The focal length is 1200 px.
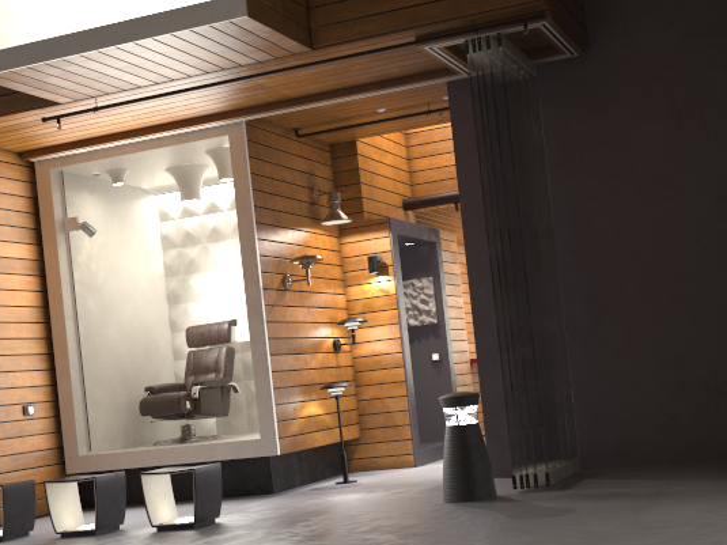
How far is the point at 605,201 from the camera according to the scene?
28.8 ft

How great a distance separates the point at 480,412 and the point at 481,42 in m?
8.80

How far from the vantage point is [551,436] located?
309 inches

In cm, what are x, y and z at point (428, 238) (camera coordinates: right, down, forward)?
(66, -34, 1209)

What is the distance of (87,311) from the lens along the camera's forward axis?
10.7 metres

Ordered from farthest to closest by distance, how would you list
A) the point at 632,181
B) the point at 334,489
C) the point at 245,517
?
the point at 334,489, the point at 632,181, the point at 245,517

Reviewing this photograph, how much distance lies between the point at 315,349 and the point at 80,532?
9.93ft

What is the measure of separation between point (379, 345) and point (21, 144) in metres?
3.56

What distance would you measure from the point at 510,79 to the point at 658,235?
1.64m

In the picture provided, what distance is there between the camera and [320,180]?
11064mm

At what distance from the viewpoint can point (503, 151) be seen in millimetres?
7947

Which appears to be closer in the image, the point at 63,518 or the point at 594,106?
the point at 63,518

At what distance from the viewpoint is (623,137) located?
28.7ft

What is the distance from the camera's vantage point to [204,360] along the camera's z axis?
11.2 meters

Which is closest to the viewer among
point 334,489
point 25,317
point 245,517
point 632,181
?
point 245,517

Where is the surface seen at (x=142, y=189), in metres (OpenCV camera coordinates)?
(-2.12, -0.79, 11.78)

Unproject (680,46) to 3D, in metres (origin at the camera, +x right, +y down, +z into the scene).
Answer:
(2.27, -1.61, 8.64)

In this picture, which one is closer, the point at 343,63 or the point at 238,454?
the point at 343,63

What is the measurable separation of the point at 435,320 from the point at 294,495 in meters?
3.34

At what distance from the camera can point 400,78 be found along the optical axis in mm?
9116

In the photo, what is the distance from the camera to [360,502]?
828 centimetres

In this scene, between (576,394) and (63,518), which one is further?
(576,394)

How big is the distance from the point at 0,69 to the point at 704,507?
5.17 m
